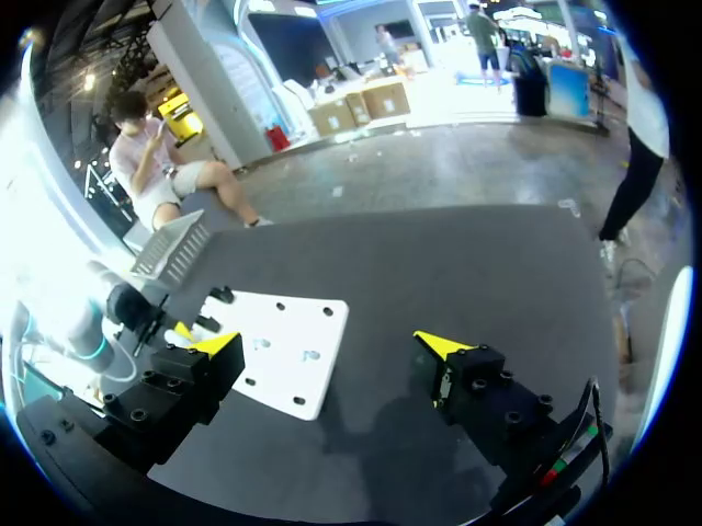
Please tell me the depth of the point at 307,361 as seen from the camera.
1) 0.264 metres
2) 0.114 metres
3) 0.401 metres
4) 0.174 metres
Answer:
1
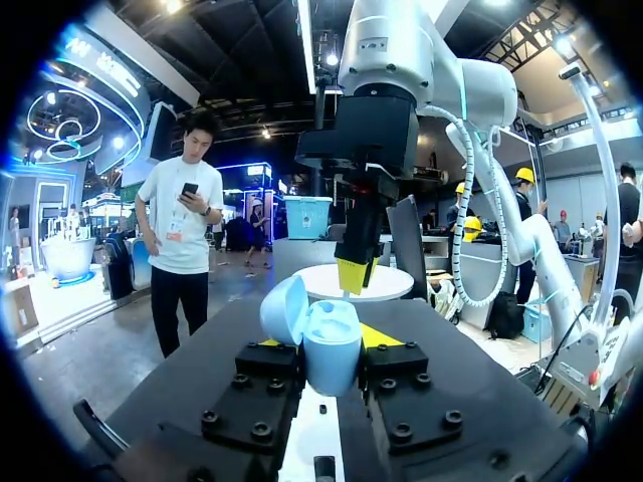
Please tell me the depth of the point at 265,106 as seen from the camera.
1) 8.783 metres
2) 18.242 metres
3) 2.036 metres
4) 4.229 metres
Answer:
4
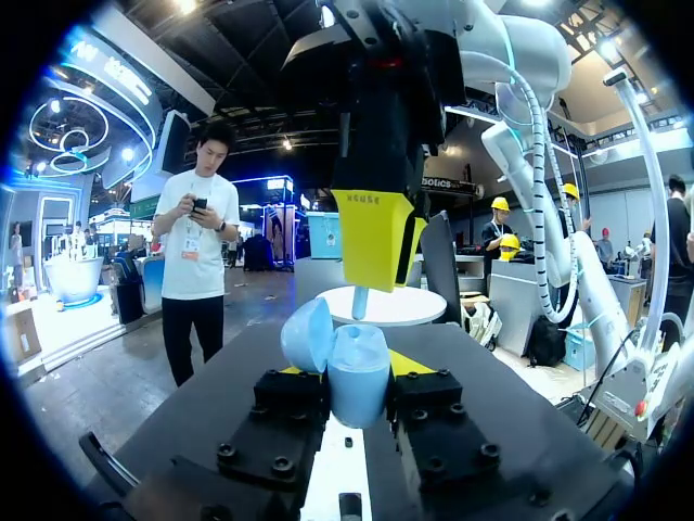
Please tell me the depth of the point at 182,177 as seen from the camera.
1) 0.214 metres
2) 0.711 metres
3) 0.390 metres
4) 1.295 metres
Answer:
2
